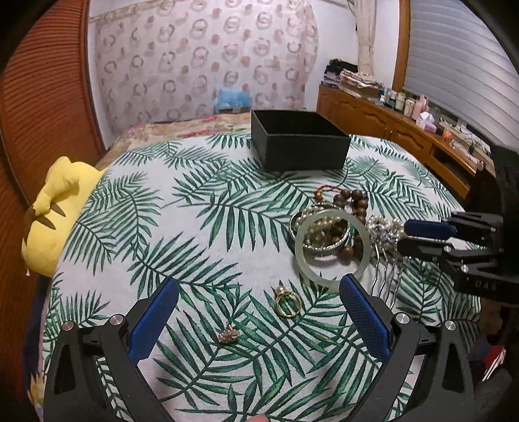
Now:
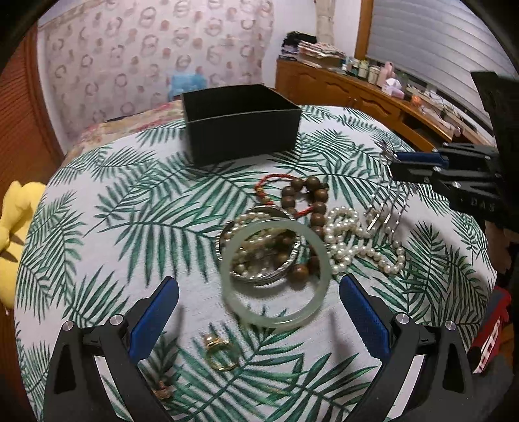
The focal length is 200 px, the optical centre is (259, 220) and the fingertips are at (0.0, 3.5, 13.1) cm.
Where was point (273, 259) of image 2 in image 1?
[329, 240]
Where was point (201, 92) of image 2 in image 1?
[269, 111]
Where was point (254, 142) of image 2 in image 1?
[313, 159]
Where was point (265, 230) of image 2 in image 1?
[328, 217]
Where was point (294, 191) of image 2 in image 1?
[343, 198]
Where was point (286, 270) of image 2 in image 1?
[339, 247]
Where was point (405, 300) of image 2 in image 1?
[421, 288]
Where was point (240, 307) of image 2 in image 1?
[306, 268]
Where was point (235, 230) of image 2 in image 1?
[304, 217]
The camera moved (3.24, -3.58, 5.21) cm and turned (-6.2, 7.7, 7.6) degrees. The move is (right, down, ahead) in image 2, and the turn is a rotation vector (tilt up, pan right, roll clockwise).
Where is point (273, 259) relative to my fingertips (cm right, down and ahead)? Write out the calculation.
In image 1: (329, 240)
Lens distortion: small
Without the rotation = (329, 240) rotated by (6.2, -7.7, -7.6) degrees = (300, 211)
Parallax in y = 211 - 259 = -48 px
Pixels from centre = 211 - 220 = -9 px
Depth = (focal length × move down - pixels from centre × move ahead) / parallax = (200 × (-3.58) - (-9) × 5.21) / (-48) = (-716 - (-46.89)) / (-48) = -669.11 / (-48) = 13.9 cm
Right of the camera = (x - centre x) × depth / focal length = (273 - 259) × 13.9 / 200 = 1.0 cm
Down from the camera = (y - centre y) × depth / focal length = (259 - 220) × 13.9 / 200 = 2.7 cm
Offset = (right, down, depth) - fingertips = (1.0, 2.7, 13.9) - (0.0, 3.5, 13.1) = (1.0, -0.8, 0.8) cm
Is that point where the fingertips would close? maybe
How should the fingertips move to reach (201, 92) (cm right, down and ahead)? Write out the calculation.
In image 1: (269, 111)
Lens distortion: too large to triangulate
Depth ≈ 24.0 cm
Right of the camera ≈ -8.5 cm
Down from the camera ≈ -18.8 cm
Offset = (right, down, depth) - fingertips = (-8.5, -18.8, 24.0) - (0.0, 3.5, 13.1) = (-8.5, -22.3, 10.9) cm
Is that point where the fingertips would close? no
